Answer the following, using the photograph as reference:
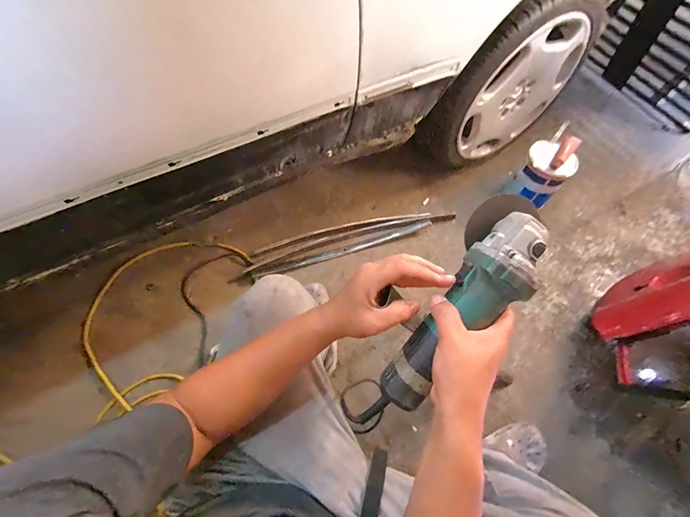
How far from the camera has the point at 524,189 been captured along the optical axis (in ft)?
3.931

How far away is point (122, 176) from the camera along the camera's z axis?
0.617 m

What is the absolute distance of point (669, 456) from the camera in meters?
0.826

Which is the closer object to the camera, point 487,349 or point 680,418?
point 487,349

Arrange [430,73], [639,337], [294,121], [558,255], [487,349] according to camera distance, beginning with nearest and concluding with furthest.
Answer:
[487,349] → [294,121] → [430,73] → [639,337] → [558,255]

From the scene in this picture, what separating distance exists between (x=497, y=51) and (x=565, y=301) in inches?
33.10

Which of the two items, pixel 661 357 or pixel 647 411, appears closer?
pixel 647 411

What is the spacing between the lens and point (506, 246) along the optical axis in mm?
332

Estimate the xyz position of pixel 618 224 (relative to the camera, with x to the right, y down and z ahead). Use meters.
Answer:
(1.079, -0.132, 1.191)

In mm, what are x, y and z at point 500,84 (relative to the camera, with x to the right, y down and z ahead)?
(486, -545, 944)

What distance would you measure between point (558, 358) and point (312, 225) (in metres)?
0.955

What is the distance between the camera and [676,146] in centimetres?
137.2

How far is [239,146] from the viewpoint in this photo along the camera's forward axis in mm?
684

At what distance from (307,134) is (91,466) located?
28.45 inches

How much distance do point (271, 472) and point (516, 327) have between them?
92.8 cm

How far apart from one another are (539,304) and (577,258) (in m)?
0.261

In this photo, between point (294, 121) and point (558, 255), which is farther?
point (558, 255)

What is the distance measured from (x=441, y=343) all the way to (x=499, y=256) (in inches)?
4.27

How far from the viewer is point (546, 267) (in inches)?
44.30

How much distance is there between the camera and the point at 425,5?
637mm

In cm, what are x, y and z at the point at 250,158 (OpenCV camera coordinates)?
(-23.1, -24.4, 73.7)

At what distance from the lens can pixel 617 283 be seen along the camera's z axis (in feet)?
3.594

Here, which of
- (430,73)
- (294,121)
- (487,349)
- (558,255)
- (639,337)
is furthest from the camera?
(558,255)
